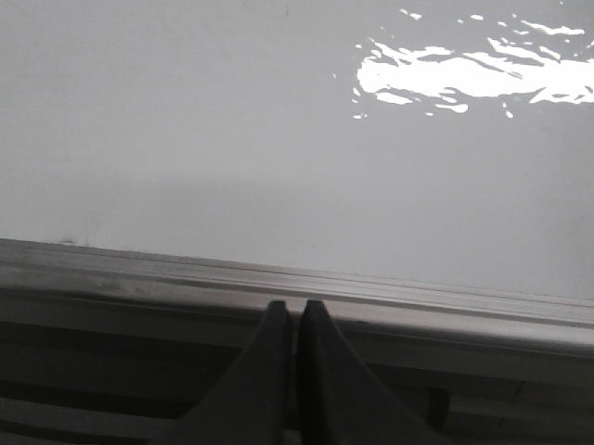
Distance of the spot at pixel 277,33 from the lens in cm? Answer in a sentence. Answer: That's 19.9 centimetres.
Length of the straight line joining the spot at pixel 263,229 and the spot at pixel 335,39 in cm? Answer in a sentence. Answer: That's roughly 8.8 centimetres.
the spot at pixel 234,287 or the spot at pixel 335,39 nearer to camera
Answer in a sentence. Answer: The closer one is the spot at pixel 234,287.
